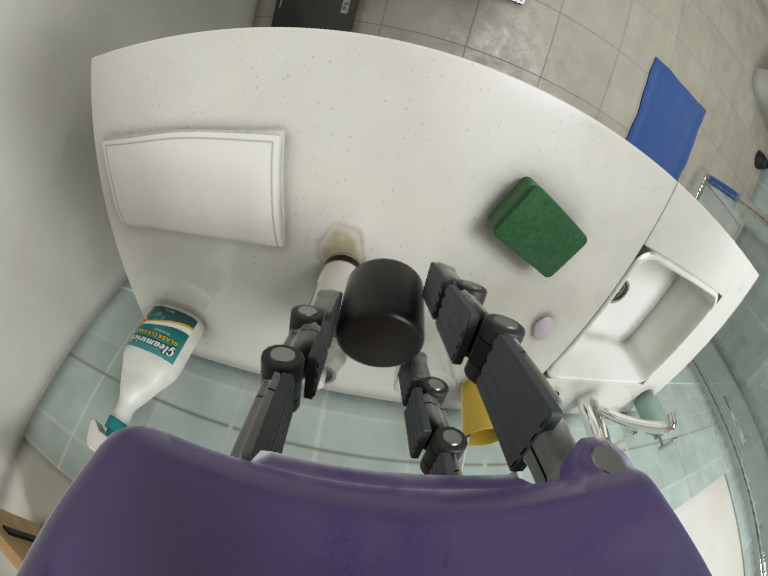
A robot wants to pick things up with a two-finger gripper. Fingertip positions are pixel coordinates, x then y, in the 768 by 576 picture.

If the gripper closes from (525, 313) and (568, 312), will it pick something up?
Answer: No

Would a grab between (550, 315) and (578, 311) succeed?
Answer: No

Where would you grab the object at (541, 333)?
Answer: [[525, 327], [557, 325]]

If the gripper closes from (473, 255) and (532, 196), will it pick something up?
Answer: No

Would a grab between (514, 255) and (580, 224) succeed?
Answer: Yes

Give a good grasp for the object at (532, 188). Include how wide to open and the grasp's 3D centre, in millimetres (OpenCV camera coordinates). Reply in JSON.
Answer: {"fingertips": [[508, 252], [563, 196]], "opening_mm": 86, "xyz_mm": [158, -66, 275]}

